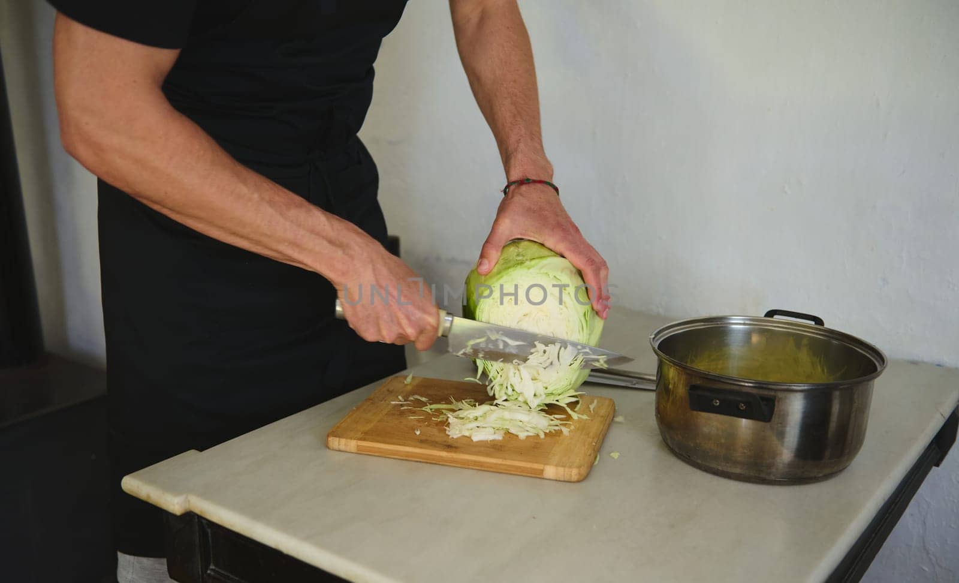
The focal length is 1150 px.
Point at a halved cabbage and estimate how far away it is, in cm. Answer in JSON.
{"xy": [540, 312], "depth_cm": 118.6}
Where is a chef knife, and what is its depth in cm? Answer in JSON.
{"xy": [506, 342], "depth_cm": 115.9}
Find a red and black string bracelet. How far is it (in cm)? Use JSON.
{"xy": [528, 182], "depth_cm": 128.0}
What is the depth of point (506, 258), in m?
1.218
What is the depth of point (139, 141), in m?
0.988
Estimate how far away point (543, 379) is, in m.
1.164
